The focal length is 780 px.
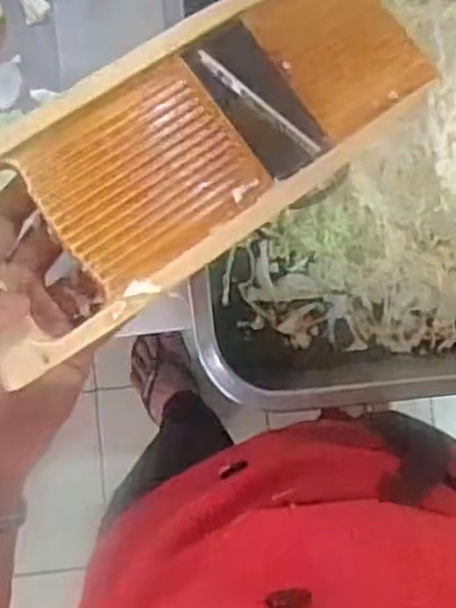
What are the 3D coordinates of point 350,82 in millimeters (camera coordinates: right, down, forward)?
(65, -118, 401)

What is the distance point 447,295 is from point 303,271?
0.341 ft

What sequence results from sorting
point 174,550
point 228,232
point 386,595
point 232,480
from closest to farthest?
point 386,595 < point 228,232 < point 174,550 < point 232,480

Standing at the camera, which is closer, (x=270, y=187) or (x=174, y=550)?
(x=270, y=187)

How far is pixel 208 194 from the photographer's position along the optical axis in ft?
1.24

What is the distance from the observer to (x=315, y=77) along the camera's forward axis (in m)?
0.40

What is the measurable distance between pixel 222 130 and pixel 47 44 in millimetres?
253

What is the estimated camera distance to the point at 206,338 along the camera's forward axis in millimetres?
501

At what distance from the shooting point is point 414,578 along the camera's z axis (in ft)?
1.11

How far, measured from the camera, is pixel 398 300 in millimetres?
562

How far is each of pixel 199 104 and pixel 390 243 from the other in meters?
0.22

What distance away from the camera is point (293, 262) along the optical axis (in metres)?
0.57

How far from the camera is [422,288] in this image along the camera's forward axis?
559 mm

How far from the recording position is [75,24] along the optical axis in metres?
0.56

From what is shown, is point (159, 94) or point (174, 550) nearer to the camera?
point (159, 94)

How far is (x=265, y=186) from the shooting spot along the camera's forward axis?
383 millimetres

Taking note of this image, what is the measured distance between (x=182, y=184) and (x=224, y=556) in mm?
183

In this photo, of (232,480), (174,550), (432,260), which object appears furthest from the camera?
(432,260)

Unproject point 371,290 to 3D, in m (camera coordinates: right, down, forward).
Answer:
(0.104, -0.011, 0.562)

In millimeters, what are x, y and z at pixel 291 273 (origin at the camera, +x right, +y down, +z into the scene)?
(46, -23, 567)

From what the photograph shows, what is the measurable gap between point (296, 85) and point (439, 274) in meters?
0.22

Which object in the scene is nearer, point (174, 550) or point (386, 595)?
point (386, 595)

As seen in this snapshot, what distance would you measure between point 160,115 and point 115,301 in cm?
9.3
